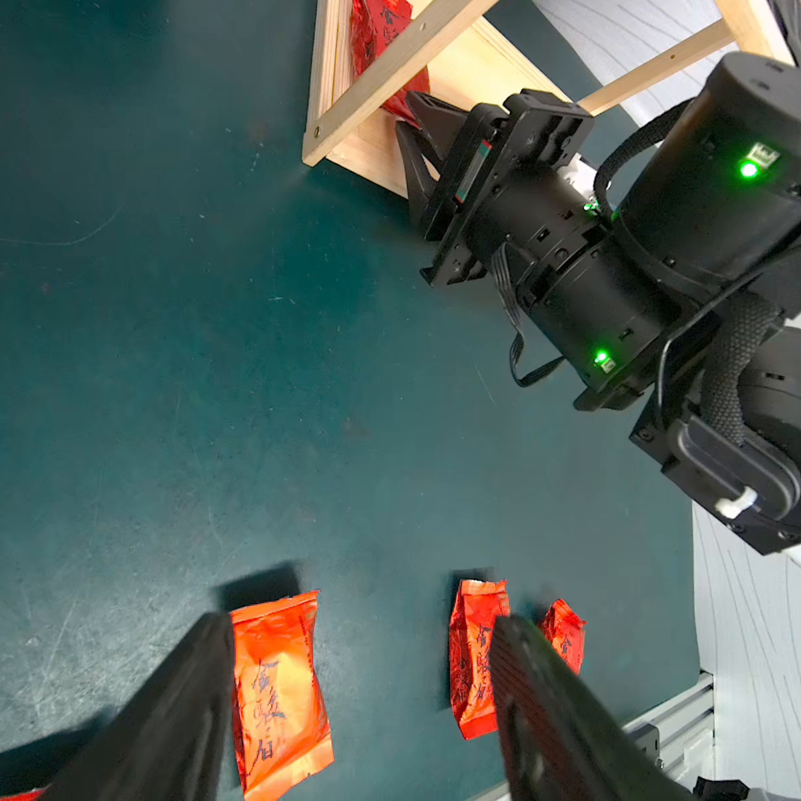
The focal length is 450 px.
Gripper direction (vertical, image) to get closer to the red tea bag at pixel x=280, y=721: down.
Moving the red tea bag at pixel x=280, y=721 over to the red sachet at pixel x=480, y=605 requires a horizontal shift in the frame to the right.
